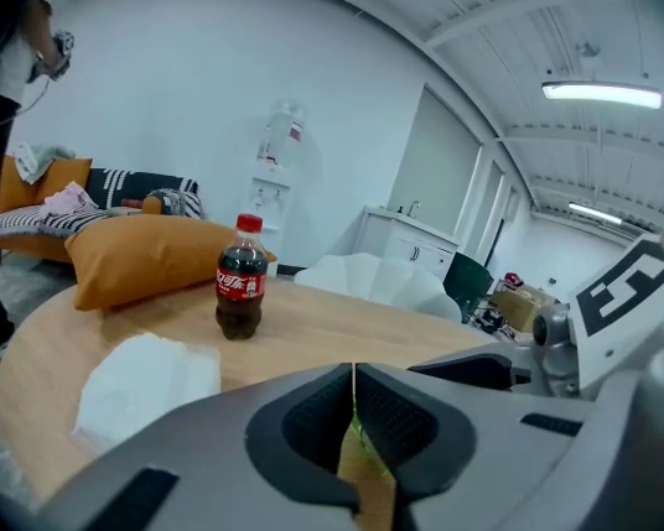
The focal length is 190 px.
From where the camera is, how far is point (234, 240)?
20.5 centimetres

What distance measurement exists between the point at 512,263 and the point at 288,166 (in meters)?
4.856

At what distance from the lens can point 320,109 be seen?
4.190 ft

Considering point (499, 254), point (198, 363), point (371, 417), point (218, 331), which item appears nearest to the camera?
point (371, 417)

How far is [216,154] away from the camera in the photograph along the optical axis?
1.162 metres

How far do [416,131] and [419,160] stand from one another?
12.56 inches

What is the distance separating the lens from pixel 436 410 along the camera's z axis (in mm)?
56

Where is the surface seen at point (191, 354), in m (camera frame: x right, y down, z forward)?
(-0.121, 0.073, 0.131)

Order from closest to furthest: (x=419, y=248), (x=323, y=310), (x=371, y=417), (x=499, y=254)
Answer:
(x=371, y=417)
(x=323, y=310)
(x=419, y=248)
(x=499, y=254)

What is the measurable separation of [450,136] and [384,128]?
113.1 centimetres

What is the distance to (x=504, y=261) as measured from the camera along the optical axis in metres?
3.150

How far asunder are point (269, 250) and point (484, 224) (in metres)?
3.605

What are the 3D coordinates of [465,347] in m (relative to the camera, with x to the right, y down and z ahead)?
(0.305, 0.189, 0.346)

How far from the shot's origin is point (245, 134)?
118.2 centimetres

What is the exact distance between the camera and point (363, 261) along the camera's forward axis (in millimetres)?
1193

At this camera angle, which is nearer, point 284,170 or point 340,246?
point 284,170

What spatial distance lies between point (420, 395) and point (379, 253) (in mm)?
1431

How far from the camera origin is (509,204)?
2928 millimetres

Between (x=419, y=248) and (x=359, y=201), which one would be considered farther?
(x=359, y=201)

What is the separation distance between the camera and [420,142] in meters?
1.752

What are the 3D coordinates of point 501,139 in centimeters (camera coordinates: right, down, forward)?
(249.4, -198.5, 188.2)

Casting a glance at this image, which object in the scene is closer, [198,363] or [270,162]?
[198,363]

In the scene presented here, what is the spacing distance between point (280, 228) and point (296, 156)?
20.08 inches
